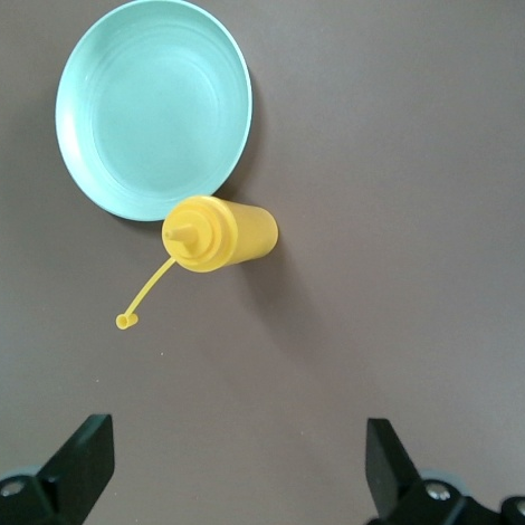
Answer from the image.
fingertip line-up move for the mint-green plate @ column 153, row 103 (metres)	0.100 left, 0.189 up
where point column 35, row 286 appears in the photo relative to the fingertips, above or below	above
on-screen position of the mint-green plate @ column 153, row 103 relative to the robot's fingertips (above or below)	above
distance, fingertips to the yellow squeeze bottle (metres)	0.121
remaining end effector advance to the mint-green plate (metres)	0.272
